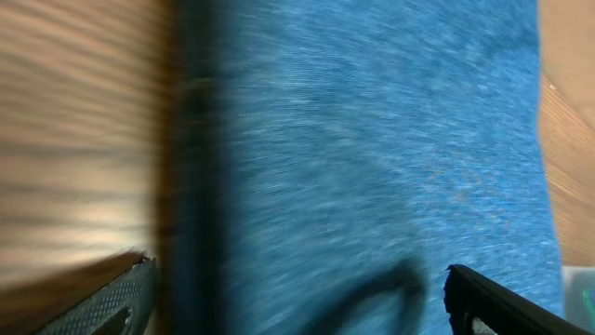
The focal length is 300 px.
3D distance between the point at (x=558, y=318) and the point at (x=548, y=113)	44.5 cm.
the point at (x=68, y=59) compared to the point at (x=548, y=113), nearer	The point at (x=68, y=59).
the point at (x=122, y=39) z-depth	10.3 cm.
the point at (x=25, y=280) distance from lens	8.1 cm.
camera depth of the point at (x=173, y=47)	11.0 cm.
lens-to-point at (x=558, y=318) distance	6.2 cm.
